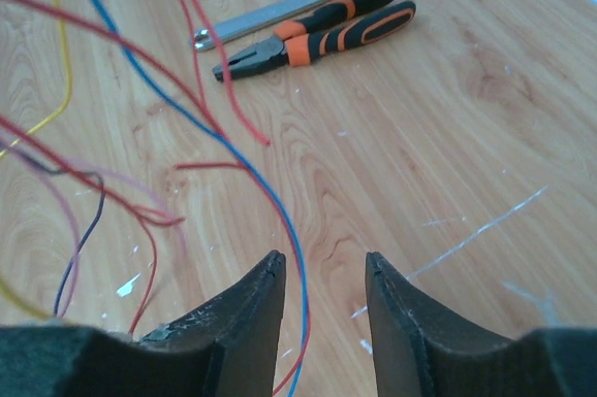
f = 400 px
Question: Distance-wise, which is closer to the fingertips: the silver wrench or the pliers?
Answer: the pliers

